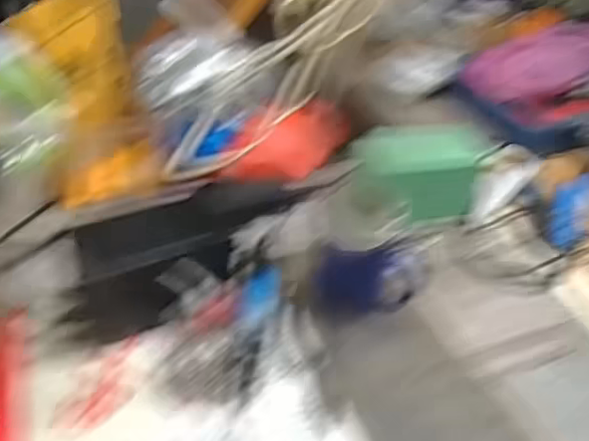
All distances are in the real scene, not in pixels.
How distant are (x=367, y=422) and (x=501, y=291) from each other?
0.27 metres

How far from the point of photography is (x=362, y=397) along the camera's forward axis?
1.888ft

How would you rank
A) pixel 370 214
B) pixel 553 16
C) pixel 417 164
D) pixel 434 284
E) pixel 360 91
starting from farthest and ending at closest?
1. pixel 553 16
2. pixel 360 91
3. pixel 417 164
4. pixel 434 284
5. pixel 370 214

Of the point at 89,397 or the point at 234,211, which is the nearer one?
the point at 89,397

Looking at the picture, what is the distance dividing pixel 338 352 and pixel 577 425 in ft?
0.81

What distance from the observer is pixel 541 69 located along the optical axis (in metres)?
1.02

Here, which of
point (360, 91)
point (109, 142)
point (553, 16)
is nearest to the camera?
point (109, 142)

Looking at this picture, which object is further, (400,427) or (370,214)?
(370,214)

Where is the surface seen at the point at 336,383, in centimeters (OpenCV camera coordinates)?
(4.3, 16.0, 58.8)

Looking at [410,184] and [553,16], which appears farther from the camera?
[553,16]

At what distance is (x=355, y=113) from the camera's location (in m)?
1.18

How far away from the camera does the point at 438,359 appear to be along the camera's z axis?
0.62m

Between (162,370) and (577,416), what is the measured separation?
0.41 m

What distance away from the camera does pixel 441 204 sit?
84.6cm

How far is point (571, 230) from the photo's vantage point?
2.675ft

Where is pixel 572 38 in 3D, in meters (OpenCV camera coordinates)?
(0.493, -0.322, 1.009)

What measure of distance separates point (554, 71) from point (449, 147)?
355mm

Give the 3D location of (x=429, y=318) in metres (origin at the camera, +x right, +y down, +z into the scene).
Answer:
(0.152, 0.109, 0.661)

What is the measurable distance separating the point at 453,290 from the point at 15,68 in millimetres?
598

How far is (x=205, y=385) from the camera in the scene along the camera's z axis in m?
0.57

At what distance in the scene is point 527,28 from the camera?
143.8cm

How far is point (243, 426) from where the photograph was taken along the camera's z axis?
0.56 meters

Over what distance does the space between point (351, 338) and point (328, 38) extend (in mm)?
305
